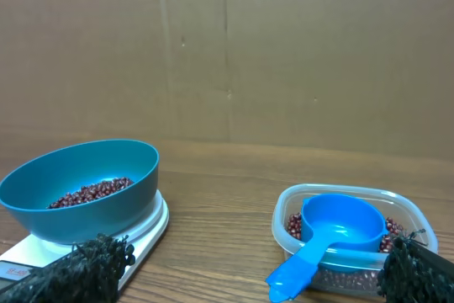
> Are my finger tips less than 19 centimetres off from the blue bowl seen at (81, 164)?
No
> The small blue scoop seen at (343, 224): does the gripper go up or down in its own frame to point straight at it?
Down
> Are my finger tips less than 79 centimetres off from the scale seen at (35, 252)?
Yes
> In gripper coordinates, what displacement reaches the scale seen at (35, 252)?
25.7 centimetres left, then 16.5 centimetres down, then 16.0 centimetres forward
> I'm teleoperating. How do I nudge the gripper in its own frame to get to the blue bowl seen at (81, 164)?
25.5 centimetres left, then 10.9 centimetres down, then 27.1 centimetres forward
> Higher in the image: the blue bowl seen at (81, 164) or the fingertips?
The blue bowl seen at (81, 164)
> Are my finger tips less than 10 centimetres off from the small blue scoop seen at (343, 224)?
No
